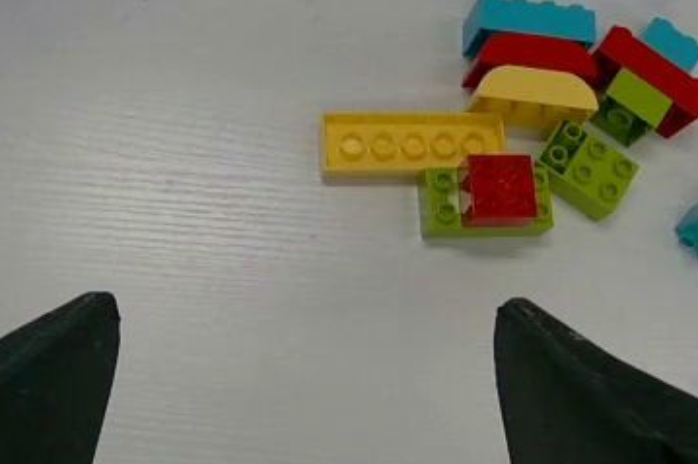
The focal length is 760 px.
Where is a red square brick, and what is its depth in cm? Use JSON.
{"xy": [498, 183], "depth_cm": 35.4}
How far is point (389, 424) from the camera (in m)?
0.358
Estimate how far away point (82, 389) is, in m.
0.129
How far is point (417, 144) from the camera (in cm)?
38.4
